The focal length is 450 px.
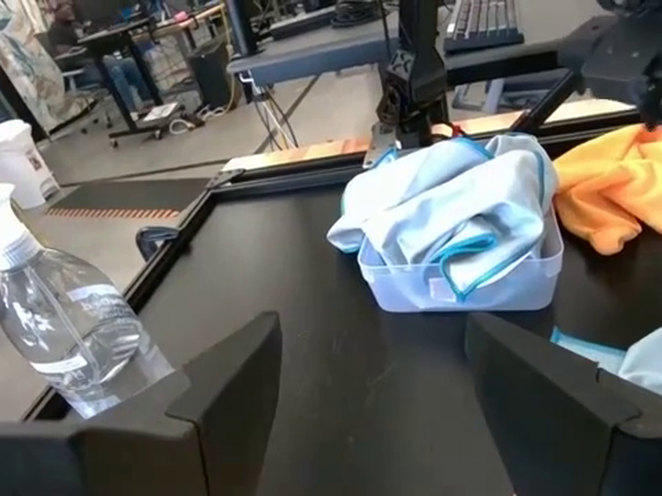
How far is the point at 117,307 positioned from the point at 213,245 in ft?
0.98

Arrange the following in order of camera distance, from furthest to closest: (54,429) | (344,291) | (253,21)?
(253,21)
(344,291)
(54,429)

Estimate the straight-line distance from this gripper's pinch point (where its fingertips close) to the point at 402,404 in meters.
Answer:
0.29

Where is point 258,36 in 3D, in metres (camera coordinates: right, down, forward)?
(-0.175, -0.512, 1.084)

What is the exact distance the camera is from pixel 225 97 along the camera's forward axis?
449.5cm

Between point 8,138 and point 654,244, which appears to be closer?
point 654,244

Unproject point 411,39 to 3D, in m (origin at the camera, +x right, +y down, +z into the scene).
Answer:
(0.105, -0.271, 0.580)

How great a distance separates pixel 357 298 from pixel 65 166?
475.7 cm

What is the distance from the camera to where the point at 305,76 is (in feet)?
3.34

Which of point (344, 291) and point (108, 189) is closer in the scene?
point (344, 291)

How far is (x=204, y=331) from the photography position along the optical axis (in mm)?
525

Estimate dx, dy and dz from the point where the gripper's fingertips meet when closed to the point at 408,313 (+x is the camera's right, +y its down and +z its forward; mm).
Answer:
(70, 47, 351)

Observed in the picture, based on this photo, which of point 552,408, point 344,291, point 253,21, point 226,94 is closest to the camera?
point 552,408

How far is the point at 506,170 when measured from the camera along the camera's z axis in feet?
1.32

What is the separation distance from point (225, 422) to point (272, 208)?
66.9 cm

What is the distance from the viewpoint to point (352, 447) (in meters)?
0.36

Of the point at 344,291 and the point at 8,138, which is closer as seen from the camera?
the point at 344,291

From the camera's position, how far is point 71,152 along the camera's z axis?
15.499 feet

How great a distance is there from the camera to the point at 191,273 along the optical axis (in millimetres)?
636

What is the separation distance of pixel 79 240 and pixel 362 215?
9.890ft

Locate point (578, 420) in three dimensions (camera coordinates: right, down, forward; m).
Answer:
(0.036, 0.025, 0.064)

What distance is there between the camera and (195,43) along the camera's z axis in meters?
4.63

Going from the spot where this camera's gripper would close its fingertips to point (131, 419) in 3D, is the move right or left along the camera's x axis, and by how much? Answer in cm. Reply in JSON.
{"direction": "left", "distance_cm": 3.7}

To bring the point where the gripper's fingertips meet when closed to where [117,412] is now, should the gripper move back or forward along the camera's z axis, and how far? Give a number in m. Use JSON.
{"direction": "back", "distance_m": 0.049}

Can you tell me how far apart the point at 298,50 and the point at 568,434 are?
1.06 meters

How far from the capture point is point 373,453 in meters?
0.35

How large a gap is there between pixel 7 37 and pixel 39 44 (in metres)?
0.26
